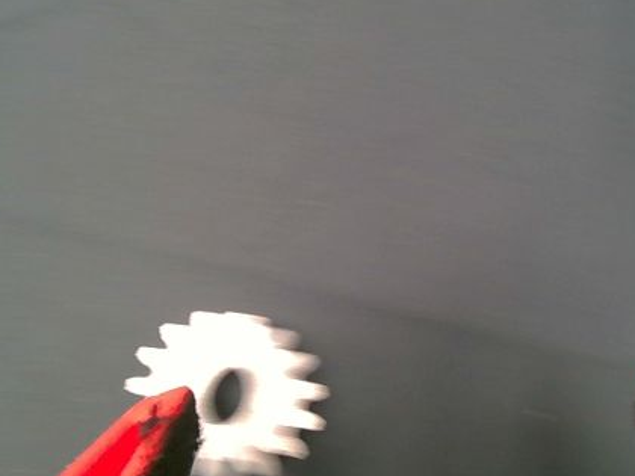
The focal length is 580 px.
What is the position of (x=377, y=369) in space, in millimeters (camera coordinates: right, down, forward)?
(18, 39, 171)

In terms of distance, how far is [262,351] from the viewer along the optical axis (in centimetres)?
15.2

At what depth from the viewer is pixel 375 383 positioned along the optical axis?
0.170 meters

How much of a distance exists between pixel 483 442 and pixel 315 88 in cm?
11.9

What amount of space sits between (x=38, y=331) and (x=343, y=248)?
9.1 cm

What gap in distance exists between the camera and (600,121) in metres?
0.177

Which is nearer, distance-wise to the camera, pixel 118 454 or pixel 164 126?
pixel 118 454

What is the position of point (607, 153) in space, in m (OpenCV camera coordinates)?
(0.091, -0.027, 0.176)

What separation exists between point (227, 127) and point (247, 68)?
0.065ft

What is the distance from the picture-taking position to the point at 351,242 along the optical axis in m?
0.176

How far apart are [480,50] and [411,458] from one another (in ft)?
0.422

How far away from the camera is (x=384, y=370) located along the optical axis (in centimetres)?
17.1

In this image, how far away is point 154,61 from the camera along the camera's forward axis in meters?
0.185

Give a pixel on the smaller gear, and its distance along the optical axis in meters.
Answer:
[230,396], 0.154 meters

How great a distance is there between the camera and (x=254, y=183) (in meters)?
0.179

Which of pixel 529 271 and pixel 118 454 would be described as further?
pixel 529 271

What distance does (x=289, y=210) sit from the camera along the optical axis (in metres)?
0.177
